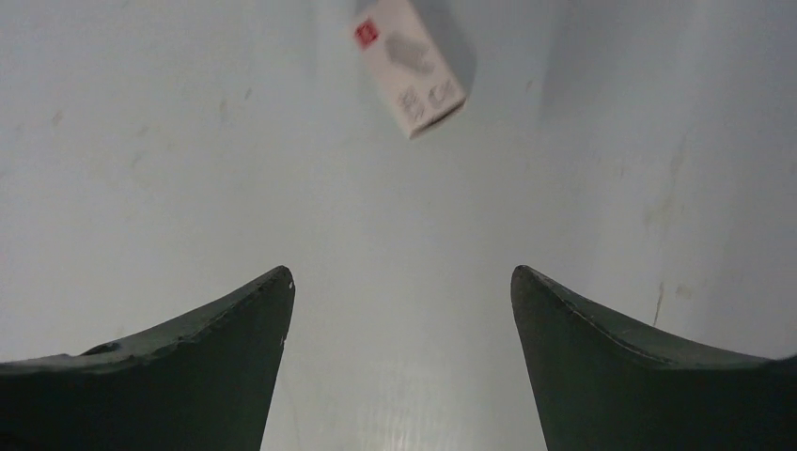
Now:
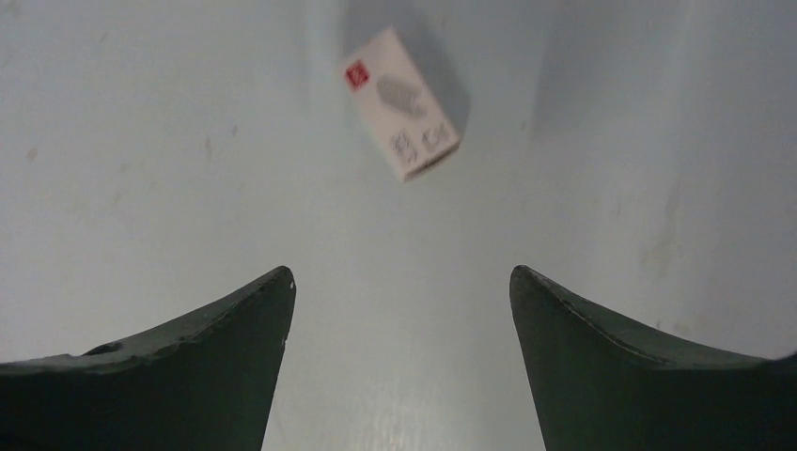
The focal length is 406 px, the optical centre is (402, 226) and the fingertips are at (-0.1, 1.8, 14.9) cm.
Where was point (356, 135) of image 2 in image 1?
[365, 94]
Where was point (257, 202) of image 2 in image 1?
[269, 164]
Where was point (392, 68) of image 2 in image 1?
[401, 25]
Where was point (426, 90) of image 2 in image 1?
[433, 48]
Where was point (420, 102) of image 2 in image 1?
[427, 60]
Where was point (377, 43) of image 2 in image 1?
[386, 2]
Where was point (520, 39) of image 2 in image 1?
out of view
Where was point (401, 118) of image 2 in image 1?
[409, 75]
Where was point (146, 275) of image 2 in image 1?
[161, 238]
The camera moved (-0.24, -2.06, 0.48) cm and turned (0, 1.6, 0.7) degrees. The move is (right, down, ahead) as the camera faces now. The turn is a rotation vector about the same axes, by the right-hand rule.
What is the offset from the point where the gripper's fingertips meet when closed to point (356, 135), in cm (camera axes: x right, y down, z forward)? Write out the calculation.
Same point in image 1: (365, 94)
Lens distortion: small
Without the rotation = (365, 94) rotated by (0, -1.6, -0.7) degrees = (352, 94)
Disparity in y = 94 - 135 = -41 px
Pixels from centre = 94 - 226 = -132 px
Depth = (focal length * move down - pixels from centre * move ahead) / disparity = (406 * (-2.06) - (-132) * 0.48) / (-41) = (-836.36 - (-63.36)) / (-41) = -773 / (-41) = 18.9 cm
Right of the camera = (x - centre x) * depth / focal length = (356 - 402) * 18.9 / 406 = -2.1 cm
Down from the camera = (y - centre y) * depth / focal length = (135 - 226) * 18.9 / 406 = -4.2 cm
From the fingertips = (right, down, depth) - fingertips = (-2.1, -4.2, 18.9) - (-0.1, 1.8, 14.9) = (-2.0, -6.0, 4.0) cm
Between the fingers? no
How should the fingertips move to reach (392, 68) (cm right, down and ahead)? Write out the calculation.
Same point in image 1: (401, 25)
Lens distortion: small
Without the rotation = (401, 25) rotated by (0, -1.6, -0.7) degrees = (387, 25)
Disparity in y = 25 - 68 = -43 px
Pixels from centre = 25 - 226 = -201 px
Depth = (focal length * move down - pixels from centre * move ahead) / disparity = (406 * (-2.06) - (-201) * 0.48) / (-43) = (-836.36 - (-96.48)) / (-43) = -739.88 / (-43) = 17.2 cm
Right of the camera = (x - centre x) * depth / focal length = (392 - 402) * 17.2 / 406 = -0.4 cm
Down from the camera = (y - centre y) * depth / focal length = (68 - 226) * 17.2 / 406 = -6.7 cm
From the fingertips = (right, down, depth) - fingertips = (-0.4, -6.7, 17.2) - (-0.1, 1.8, 14.9) = (-0.3, -8.5, 2.3) cm
Between the fingers? no
